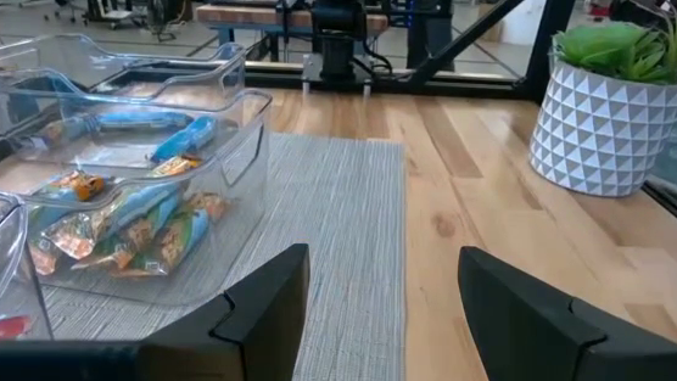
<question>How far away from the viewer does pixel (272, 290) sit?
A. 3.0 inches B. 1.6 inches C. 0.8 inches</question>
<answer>A.</answer>
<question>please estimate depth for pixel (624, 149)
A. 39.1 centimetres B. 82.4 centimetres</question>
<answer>A.</answer>
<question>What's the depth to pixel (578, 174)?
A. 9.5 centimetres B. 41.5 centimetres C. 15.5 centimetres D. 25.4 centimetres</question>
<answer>B.</answer>
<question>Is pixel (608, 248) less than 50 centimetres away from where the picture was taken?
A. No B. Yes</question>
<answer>B.</answer>
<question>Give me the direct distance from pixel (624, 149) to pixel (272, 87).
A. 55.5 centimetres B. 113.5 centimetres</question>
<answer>A.</answer>
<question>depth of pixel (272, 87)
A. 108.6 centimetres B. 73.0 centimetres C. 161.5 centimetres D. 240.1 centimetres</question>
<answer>B.</answer>
